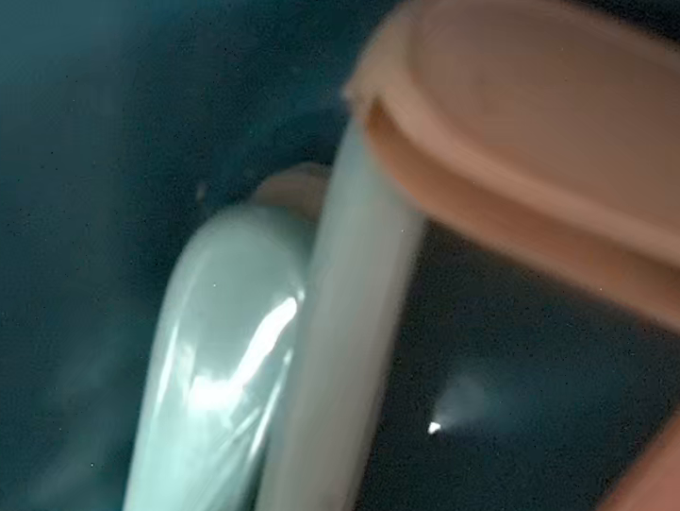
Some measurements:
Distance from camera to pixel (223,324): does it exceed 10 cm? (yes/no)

no

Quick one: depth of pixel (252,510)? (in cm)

9.3 cm

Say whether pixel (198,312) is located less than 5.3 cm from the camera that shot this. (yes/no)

no

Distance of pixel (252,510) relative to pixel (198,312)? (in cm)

2.8 cm

